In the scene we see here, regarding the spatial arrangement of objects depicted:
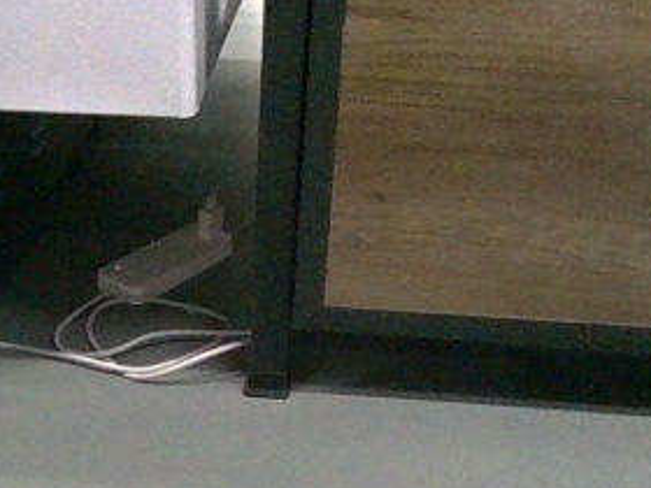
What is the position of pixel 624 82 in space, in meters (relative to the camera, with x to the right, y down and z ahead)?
(0.277, -0.148, 0.921)

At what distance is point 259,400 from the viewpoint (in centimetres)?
103.3

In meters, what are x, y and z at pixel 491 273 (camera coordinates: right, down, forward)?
(0.174, 0.033, 1.005)

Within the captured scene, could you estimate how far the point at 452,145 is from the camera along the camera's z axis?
94.4cm

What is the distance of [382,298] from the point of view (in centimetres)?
101.4

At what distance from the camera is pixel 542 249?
994mm

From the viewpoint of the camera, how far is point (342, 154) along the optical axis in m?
0.942

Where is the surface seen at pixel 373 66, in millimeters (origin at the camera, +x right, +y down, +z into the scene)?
(43, -165, 909)

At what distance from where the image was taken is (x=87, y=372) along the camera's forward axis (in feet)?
3.471

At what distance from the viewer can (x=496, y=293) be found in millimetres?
1015

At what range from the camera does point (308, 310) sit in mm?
1015

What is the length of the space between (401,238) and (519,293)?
0.476ft

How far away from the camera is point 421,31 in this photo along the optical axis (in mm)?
899

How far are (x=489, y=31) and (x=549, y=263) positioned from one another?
0.252 m
